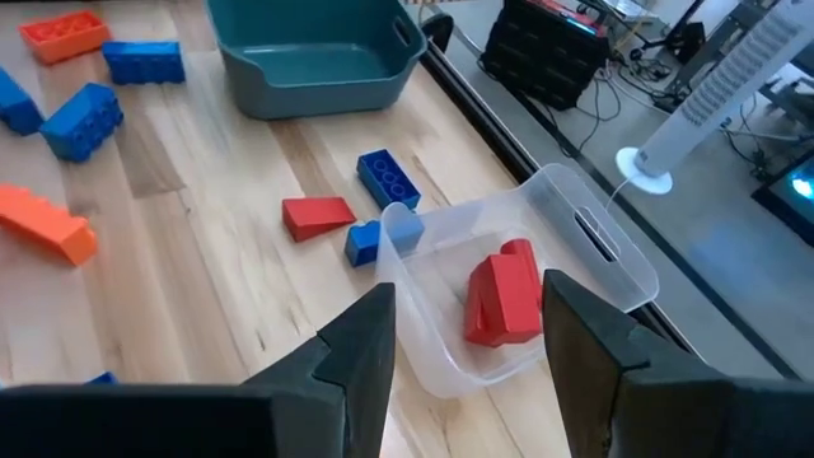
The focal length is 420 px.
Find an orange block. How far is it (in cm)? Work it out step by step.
Pixel: (43, 223)
Endpoints: (35, 242), (54, 206)
Apparent size = sqrt((54 - 35)**2 + (242 - 206)**2) = 41 px
Physical size ~ 2.7 cm
Depth = focal length * physical size / apparent size = 420 * 2.7 / 41 = 27.7 cm
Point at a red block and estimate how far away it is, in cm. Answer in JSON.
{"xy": [314, 215], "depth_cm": 35.1}
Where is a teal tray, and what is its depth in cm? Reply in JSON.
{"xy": [321, 55], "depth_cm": 50.2}
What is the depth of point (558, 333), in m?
0.094
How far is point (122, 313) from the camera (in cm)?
28.6
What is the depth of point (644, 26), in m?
2.705
